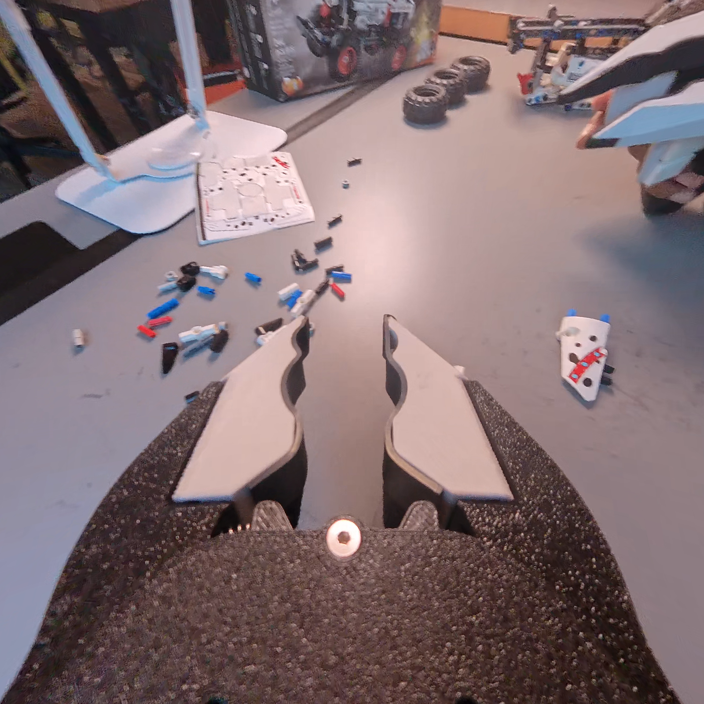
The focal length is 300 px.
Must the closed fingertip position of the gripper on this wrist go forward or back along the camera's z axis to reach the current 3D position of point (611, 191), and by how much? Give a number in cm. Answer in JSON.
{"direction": "forward", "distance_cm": 13.4}

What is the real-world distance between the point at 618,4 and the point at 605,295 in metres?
0.658

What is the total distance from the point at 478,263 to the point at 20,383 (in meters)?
0.347

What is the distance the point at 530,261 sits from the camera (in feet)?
0.798

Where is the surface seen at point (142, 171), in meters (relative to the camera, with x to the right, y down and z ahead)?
(-0.230, -0.198, 0.324)

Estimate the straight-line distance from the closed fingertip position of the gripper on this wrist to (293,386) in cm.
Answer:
6.1

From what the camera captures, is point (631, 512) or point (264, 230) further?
point (264, 230)

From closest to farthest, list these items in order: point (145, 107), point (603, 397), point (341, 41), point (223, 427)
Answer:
point (223, 427) → point (603, 397) → point (341, 41) → point (145, 107)

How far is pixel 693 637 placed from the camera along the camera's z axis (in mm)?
125

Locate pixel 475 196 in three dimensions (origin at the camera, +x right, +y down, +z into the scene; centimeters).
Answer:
(12.1, -15.3, 29.1)

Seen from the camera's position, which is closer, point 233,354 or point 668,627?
point 668,627

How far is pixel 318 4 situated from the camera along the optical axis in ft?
1.182

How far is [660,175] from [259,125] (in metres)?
0.410

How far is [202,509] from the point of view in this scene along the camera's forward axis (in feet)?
0.198

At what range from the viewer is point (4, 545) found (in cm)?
15.3

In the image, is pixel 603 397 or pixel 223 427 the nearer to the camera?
pixel 223 427

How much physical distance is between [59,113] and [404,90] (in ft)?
1.340

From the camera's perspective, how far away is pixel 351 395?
0.621 ft

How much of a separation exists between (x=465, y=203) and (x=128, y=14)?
6.486ft

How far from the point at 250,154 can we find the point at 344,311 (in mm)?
257

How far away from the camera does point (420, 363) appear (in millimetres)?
104

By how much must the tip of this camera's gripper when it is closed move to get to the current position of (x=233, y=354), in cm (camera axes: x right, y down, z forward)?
(-8.4, 1.6, 5.6)

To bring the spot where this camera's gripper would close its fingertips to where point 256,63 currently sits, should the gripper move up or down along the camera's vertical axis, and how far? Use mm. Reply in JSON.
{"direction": "up", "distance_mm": 382}

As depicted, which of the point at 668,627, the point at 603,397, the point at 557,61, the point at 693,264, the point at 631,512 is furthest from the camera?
the point at 557,61

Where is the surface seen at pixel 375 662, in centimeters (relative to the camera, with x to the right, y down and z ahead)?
(0.3, 4.1, 3.9)

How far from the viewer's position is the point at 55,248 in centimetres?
27.4

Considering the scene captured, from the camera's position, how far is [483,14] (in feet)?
1.611
